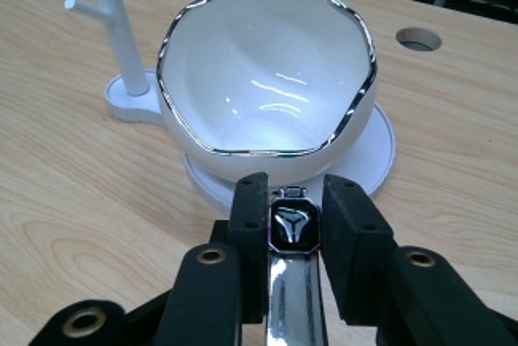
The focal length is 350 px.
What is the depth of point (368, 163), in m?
0.259
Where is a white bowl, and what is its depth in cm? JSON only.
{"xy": [266, 62], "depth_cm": 26.4}
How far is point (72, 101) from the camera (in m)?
0.324
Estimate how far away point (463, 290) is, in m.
0.061
